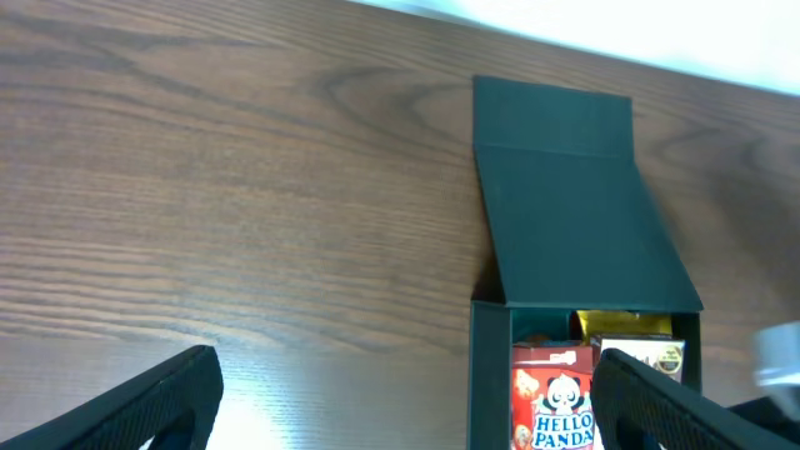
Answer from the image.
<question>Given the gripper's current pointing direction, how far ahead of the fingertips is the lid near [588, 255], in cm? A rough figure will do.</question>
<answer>Approx. 26 cm</answer>
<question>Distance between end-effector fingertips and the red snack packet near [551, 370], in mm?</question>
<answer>Approx. 276 mm</answer>
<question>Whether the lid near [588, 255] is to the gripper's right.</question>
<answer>Yes</answer>
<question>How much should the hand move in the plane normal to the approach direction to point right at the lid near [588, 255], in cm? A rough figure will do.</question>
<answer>Right 17 cm, down 12 cm</answer>
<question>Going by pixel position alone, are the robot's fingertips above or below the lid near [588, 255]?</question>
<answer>Below</answer>
